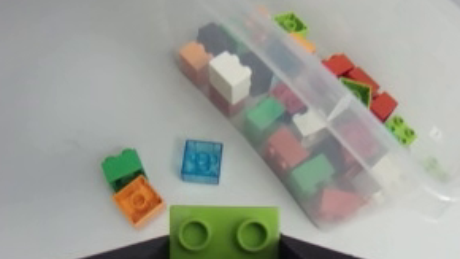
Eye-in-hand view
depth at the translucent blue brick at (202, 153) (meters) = 0.304
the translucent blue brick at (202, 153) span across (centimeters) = 3.2
